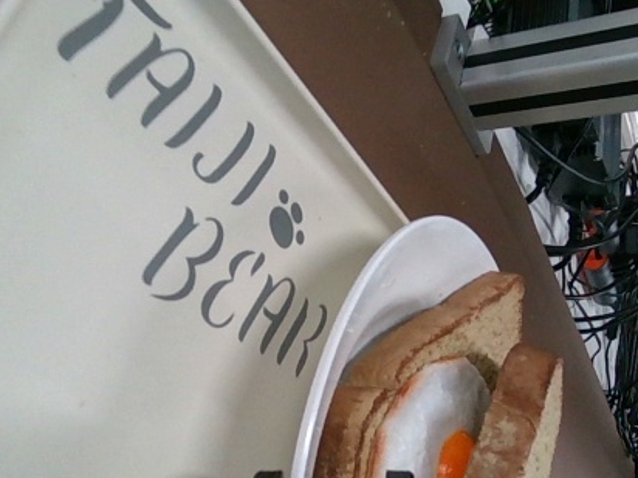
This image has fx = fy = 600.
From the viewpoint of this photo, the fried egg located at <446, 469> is 21.1 centimeters away.
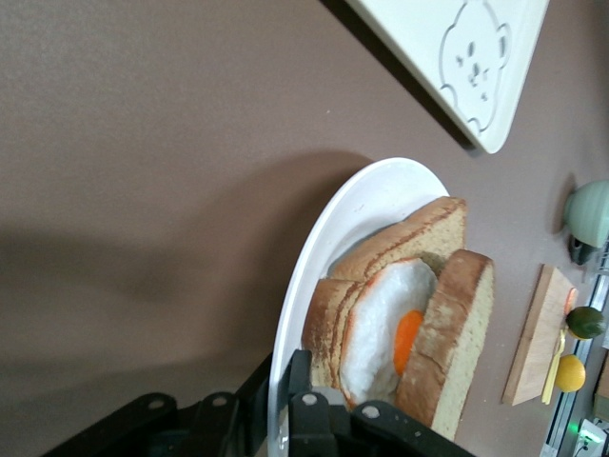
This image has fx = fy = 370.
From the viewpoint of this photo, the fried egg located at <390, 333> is 18.5 centimeters away.
